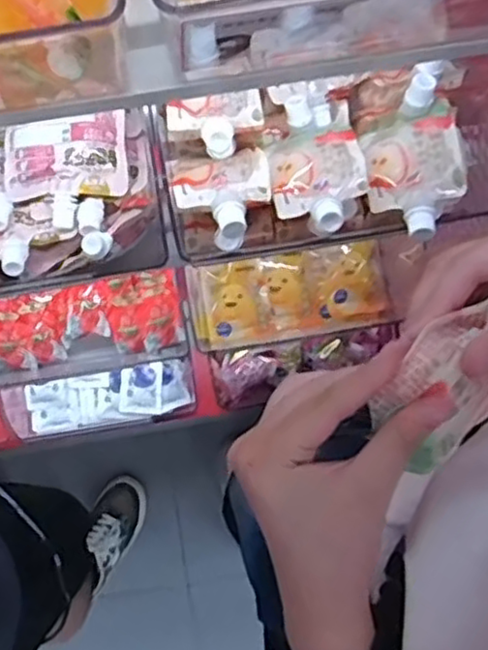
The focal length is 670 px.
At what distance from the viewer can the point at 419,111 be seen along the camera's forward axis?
1.655 ft

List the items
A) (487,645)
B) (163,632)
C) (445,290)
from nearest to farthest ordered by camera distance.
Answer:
(487,645) → (445,290) → (163,632)

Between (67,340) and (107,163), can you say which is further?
(67,340)

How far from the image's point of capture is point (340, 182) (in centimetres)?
48.2

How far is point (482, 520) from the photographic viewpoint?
1.054ft

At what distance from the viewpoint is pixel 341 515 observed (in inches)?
11.22

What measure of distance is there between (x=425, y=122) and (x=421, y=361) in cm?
25.7

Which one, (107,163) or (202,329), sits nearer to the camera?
(107,163)

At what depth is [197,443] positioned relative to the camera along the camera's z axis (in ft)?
4.967

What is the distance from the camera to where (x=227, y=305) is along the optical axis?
80.2 cm

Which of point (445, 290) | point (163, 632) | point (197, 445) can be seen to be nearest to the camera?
point (445, 290)

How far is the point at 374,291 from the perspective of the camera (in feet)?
2.754

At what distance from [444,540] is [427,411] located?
0.253ft

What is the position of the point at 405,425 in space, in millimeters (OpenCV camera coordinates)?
(67, 42, 285)

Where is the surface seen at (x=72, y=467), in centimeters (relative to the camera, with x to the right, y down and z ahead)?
(-37.3, 31.0, 144.6)

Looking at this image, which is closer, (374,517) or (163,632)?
(374,517)

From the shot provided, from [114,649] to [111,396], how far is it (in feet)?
3.325

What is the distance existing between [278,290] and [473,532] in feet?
1.710

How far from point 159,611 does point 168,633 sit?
0.219 ft

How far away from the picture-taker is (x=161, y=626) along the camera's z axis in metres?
1.664

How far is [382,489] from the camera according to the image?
0.287 metres

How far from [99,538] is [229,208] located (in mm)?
1007

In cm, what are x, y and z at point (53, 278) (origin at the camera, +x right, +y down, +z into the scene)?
(-13.9, -3.4, 48.3)
